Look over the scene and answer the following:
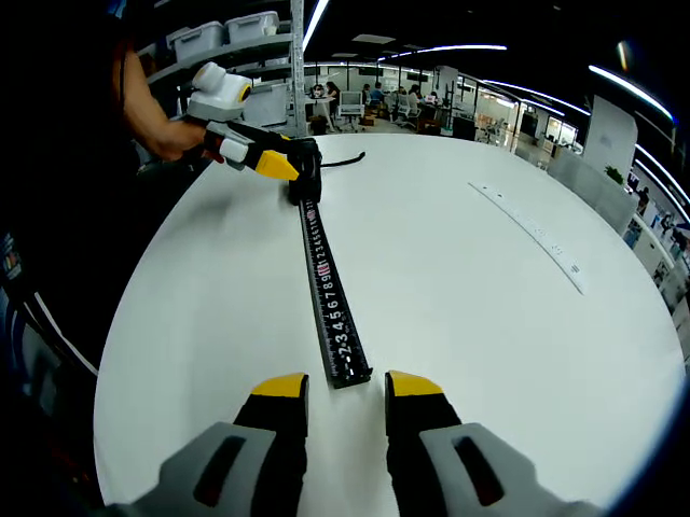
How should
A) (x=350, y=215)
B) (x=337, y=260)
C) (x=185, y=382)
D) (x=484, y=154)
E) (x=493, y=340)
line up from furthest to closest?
(x=484, y=154) > (x=350, y=215) > (x=337, y=260) > (x=493, y=340) > (x=185, y=382)

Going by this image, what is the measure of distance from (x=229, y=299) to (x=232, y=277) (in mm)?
28

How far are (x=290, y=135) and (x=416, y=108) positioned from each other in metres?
4.325

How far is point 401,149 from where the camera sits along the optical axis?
0.527 meters

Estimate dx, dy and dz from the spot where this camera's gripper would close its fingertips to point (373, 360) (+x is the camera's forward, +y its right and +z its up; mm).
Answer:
(22, 13, -4)

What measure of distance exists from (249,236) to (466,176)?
0.426m

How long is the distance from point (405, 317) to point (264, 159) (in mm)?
209

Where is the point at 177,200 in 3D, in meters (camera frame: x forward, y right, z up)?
(0.364, -0.359, 0.136)

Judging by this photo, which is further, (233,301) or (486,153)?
(486,153)

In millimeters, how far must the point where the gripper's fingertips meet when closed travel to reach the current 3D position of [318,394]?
32

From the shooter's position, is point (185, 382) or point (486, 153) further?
point (486, 153)

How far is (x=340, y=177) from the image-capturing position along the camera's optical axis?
372 mm

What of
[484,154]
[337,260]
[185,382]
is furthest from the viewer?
[484,154]

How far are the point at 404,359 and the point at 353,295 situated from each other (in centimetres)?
6.8

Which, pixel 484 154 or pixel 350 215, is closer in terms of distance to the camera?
pixel 350 215

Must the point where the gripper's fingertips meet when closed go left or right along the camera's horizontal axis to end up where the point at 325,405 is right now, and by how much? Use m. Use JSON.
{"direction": "left", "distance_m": 0.019}

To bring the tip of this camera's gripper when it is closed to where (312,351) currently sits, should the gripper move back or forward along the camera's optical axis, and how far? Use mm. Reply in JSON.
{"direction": "forward", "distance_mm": 27}

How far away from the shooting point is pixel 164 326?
0.156 meters

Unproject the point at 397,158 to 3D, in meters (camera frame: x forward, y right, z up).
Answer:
(0.458, 0.107, 0.237)

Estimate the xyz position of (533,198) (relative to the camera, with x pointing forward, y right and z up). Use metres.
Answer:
(0.369, 0.411, 0.150)

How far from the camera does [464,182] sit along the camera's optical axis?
38.0cm

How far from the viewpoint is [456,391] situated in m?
0.127

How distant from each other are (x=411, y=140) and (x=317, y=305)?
65.4 cm

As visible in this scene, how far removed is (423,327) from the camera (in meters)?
0.166

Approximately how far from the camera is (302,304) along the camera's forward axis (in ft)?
0.600

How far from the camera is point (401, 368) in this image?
14.3 centimetres

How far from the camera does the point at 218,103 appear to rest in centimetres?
18.3
